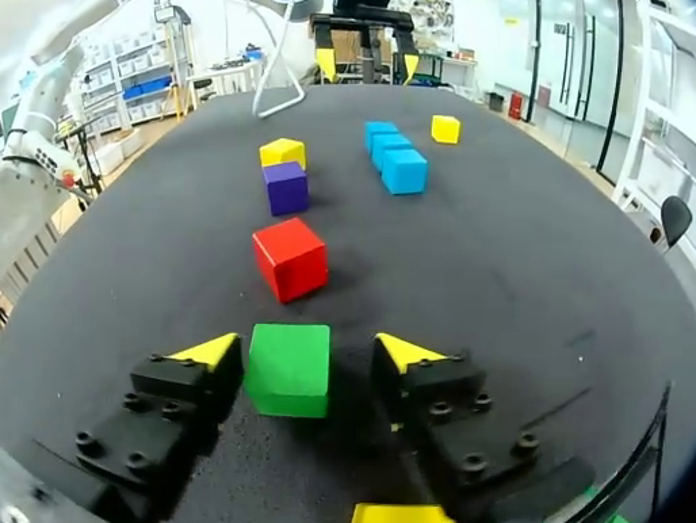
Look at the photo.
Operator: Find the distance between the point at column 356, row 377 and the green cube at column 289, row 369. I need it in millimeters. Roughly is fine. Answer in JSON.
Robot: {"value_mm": 41}
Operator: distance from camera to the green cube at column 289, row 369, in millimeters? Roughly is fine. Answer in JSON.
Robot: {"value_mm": 93}
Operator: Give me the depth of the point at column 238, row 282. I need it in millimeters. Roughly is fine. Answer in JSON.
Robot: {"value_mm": 161}
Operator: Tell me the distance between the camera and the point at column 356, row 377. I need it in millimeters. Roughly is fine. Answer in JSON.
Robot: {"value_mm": 123}
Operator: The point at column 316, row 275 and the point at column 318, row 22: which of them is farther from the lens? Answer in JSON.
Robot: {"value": "point at column 318, row 22"}
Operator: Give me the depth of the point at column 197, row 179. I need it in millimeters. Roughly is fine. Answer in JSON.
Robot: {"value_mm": 259}
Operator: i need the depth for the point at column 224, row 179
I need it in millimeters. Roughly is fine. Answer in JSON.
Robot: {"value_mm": 256}
